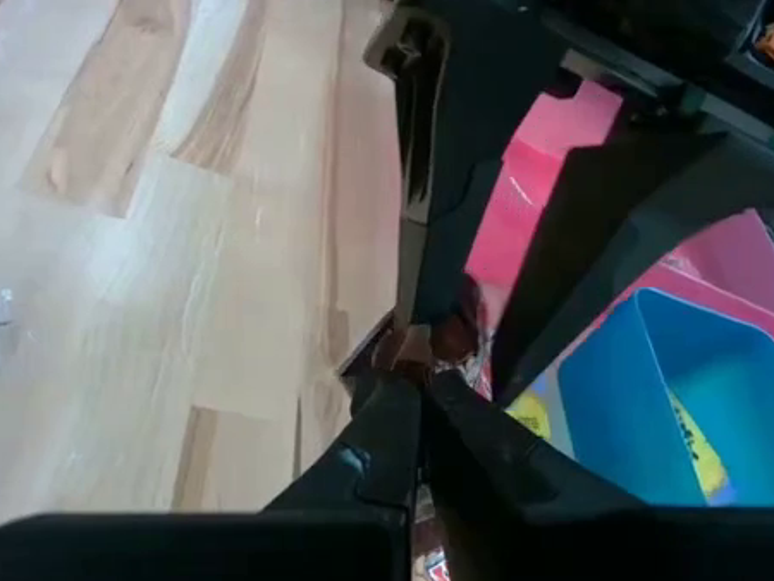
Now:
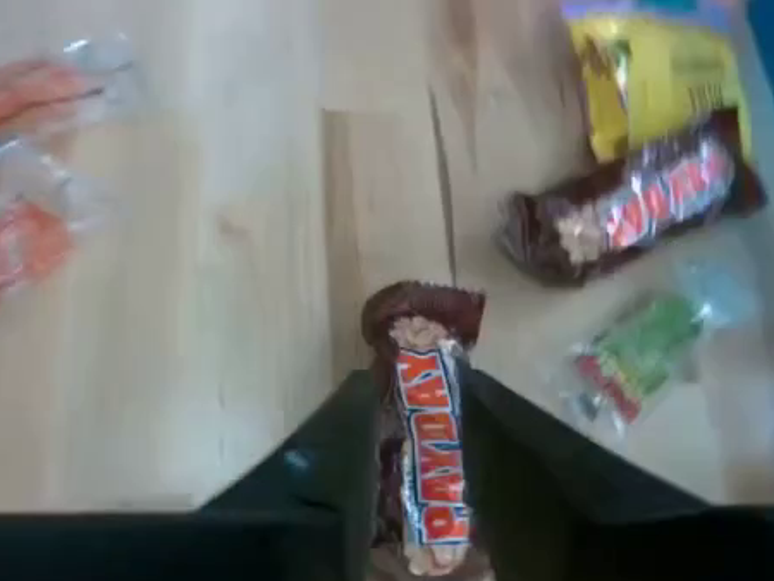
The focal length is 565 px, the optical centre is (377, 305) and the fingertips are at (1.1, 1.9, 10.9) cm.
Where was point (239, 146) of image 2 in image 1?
[96, 434]
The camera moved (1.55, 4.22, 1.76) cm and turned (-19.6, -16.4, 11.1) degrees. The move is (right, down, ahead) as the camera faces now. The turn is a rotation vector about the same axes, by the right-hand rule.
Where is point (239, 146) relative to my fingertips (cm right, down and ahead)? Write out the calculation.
In image 1: (96, 434)
Lens distortion: small
Without the rotation = (96, 434) rotated by (19.6, 16.4, -11.1) degrees = (290, 267)
Parallax in y = 267 - 146 = 121 px
Pixels from centre = 267 - 305 = -38 px
Depth = (focal length · move down - pixels from centre · move ahead) / parallax = (565 · 4.22 - (-38) · 1.76) / 121 = (2384.3 - (-66.88)) / 121 = 2451.18 / 121 = 20.3 cm
Right of the camera = (x - centre x) · depth / focal length = (239 - 377) · 20.3 / 565 = -5.0 cm
Down from the camera = (y - centre y) · depth / focal length = (146 - 305) · 20.3 / 565 = -5.7 cm
From the fingertips = (right, down, depth) - fingertips = (-5.0, -5.7, 20.3) - (1.1, 1.9, 10.9) = (-6.1, -7.6, 9.4) cm
Between the fingers? no
